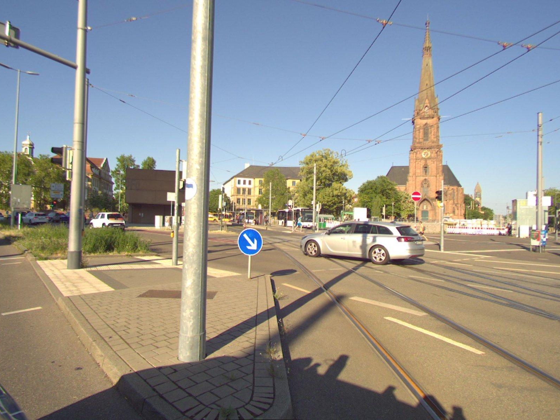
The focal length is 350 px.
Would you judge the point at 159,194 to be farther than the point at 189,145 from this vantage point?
Yes

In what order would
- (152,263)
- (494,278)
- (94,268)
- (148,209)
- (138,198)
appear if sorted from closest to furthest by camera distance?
(94,268)
(494,278)
(152,263)
(138,198)
(148,209)

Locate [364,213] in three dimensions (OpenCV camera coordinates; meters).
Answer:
(15.58, 0.67, 65.17)

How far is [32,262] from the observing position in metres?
10.0

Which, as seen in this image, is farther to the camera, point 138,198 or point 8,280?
point 138,198

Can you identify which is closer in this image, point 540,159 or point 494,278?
point 494,278

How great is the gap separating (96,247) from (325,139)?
36.8ft

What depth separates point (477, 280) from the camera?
966 centimetres

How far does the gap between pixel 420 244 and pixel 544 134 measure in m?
14.5

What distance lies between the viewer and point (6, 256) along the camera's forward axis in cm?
1156

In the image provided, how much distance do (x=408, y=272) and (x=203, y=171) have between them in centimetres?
903

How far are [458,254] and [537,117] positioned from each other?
32.5 feet

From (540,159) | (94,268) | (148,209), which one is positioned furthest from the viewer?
(148,209)

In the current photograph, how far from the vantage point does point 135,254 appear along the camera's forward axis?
1308 cm

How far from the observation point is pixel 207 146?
3.27 m

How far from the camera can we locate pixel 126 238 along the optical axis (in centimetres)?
1433

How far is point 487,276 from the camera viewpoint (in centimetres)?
1026

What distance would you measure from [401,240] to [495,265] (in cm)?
442

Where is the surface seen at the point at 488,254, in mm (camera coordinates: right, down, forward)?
(10645, 2226, 18364)

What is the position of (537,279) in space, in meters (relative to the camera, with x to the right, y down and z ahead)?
(7.05, 1.85, 9.91)

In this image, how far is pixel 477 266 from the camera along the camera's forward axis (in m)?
12.5

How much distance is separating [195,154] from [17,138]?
30.4m

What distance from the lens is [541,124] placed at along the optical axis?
20.2 metres
